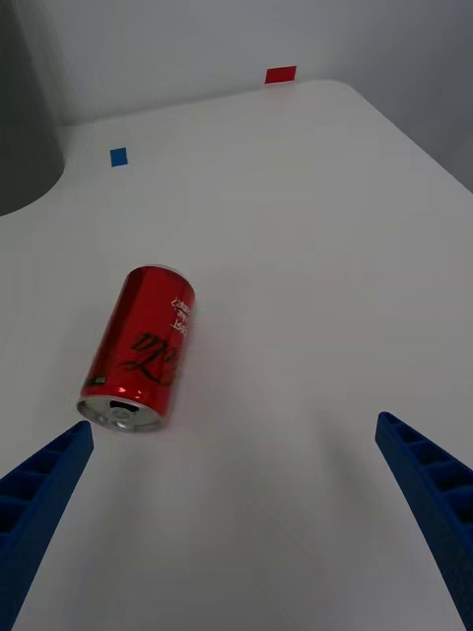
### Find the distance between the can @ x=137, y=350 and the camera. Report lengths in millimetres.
230 millimeters

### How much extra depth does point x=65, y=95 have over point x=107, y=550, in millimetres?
277 millimeters

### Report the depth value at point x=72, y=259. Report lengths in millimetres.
351 millimeters

